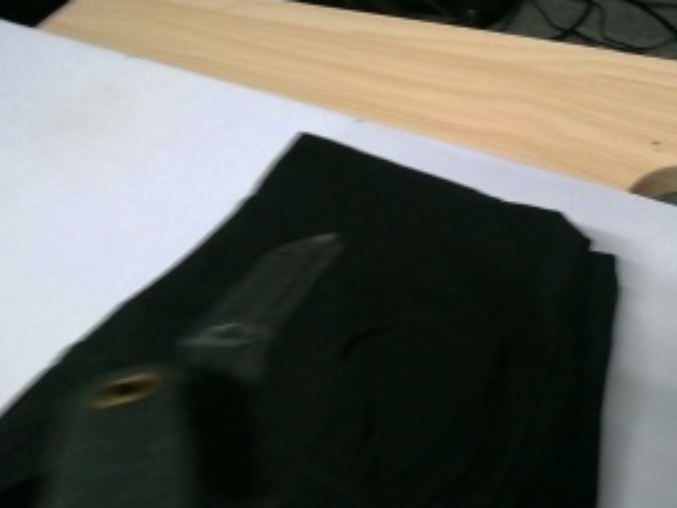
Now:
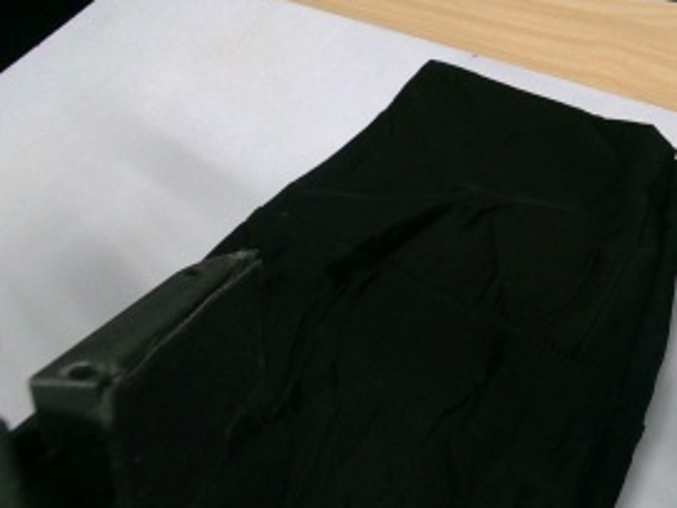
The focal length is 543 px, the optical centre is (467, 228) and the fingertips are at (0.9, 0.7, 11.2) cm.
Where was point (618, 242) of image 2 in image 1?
[527, 373]
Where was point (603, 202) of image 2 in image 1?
[506, 316]
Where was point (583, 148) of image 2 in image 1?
[480, 238]
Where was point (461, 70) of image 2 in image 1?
[338, 146]
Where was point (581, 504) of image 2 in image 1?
out of view
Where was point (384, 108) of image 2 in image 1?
[246, 194]
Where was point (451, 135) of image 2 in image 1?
[325, 227]
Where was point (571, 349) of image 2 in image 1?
out of view
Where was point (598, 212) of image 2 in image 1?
[500, 330]
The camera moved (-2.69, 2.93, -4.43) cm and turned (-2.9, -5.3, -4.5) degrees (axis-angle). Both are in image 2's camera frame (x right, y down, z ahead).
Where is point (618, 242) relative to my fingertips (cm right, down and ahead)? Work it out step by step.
Same point in image 1: (527, 373)
Lens distortion: small
With the camera's turn undone = (527, 373) rotated by (2.9, 5.3, 4.5) degrees = (567, 352)
Disparity in y = 352 - 242 = 110 px
Pixels from centre = 352 - 228 = 124 px
Depth = (focal length * move down - pixels from centre * move ahead) / disparity = (543 * 2.93 - 124 * (-4.43)) / 110 = (1590.99 - (-549.32)) / 110 = 2140.31 / 110 = 19.5 cm
Right of the camera = (x - centre x) * depth / focal length = (618 - 467) * 19.5 / 543 = 5.4 cm
Down from the camera = (y - centre y) * depth / focal length = (242 - 228) * 19.5 / 543 = 0.5 cm
From the fingertips = (right, down, depth) - fingertips = (5.4, 0.5, 19.5) - (0.9, 0.7, 11.2) = (4.5, -0.2, 8.3) cm
Would the fingertips close on that exact spot? no
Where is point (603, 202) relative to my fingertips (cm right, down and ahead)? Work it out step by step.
Same point in image 1: (506, 316)
Lens distortion: small
With the camera's turn undone = (506, 316) rotated by (2.9, 5.3, 4.5) degrees = (550, 294)
Disparity in y = 294 - 202 = 92 px
Pixels from centre = 294 - 228 = 66 px
Depth = (focal length * move down - pixels from centre * move ahead) / disparity = (543 * 2.93 - 66 * (-4.43)) / 92 = (1590.99 - (-292.38)) / 92 = 1883.37 / 92 = 20.5 cm
Right of the camera = (x - centre x) * depth / focal length = (603 - 467) * 20.5 / 543 = 5.1 cm
Down from the camera = (y - centre y) * depth / focal length = (202 - 228) * 20.5 / 543 = -1.0 cm
From the fingertips = (right, down, depth) - fingertips = (5.1, -1.0, 20.5) - (0.9, 0.7, 11.2) = (4.2, -1.7, 9.3) cm
Would the fingertips close on that exact spot? no
